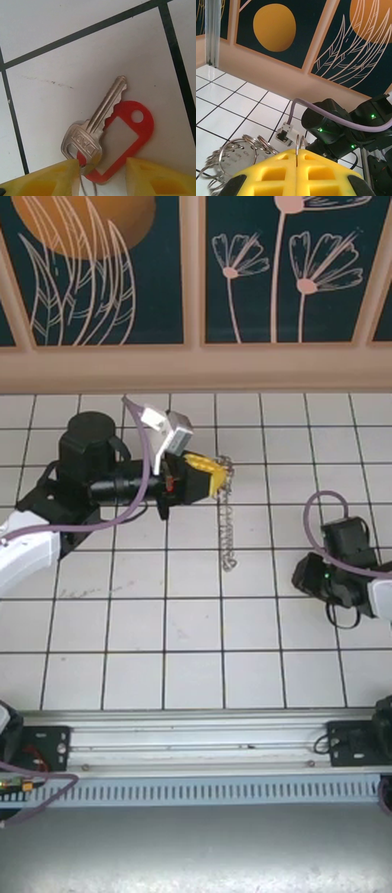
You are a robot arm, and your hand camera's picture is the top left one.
<question>What's the depth of the red tag near (133, 131) in this frame (centimeters)? Digits only.</question>
<answer>9.3</answer>
<question>If you measured straight from the red tag near (133, 131) to the keys near (97, 114) with a ruler, what would you get (centimeters)? Digits only.</question>
<answer>1.9</answer>
<question>i need the depth for the keys near (97, 114)
I need it in centimeters. Digits only.</question>
<answer>9.8</answer>
<question>I wonder if the spot at pixel (4, 137) is further away from the camera than the spot at pixel (188, 128).</question>
<answer>Yes.</answer>
<question>Compute the norm of the vector from the spot at pixel (135, 1) to the spot at pixel (154, 76). I need it in centimeters. Digits only.</question>
<answer>3.6</answer>
<question>Does the spot at pixel (105, 55) fall at a range of less than 20 centimetres from the camera?</question>
<answer>Yes.</answer>
<question>How far into the scene is the spot at pixel (154, 76), counting from the camera (centimeters)? Digits only.</question>
<answer>8.8</answer>
